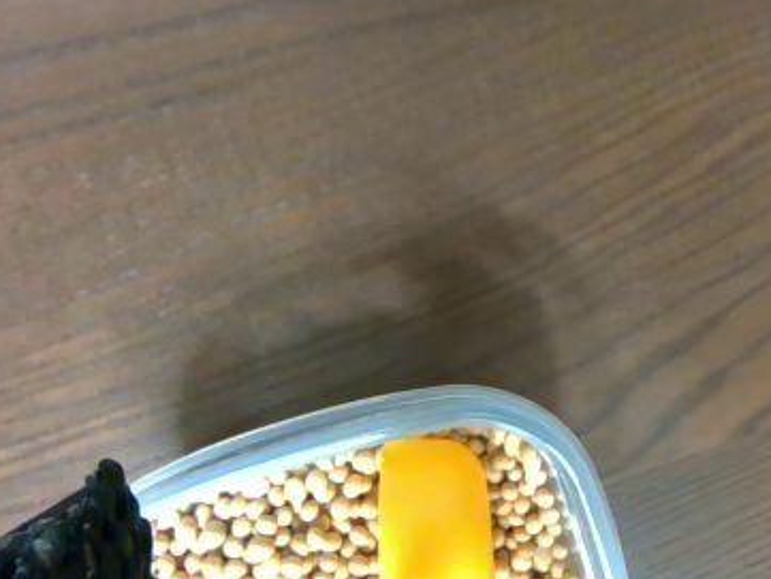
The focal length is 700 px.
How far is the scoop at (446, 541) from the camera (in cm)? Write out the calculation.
True size ≈ 3.1 cm
Endpoints: (380, 543), (495, 541)
Size in pixels = sqrt((495 - 380)^2 + (543 - 541)^2) = 115 px
Distance = focal length * true size / size in pixels = 700 * 3.1 / 115 = 18.9 cm
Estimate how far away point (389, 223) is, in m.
0.267
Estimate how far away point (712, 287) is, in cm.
27.9
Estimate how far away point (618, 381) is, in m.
0.278
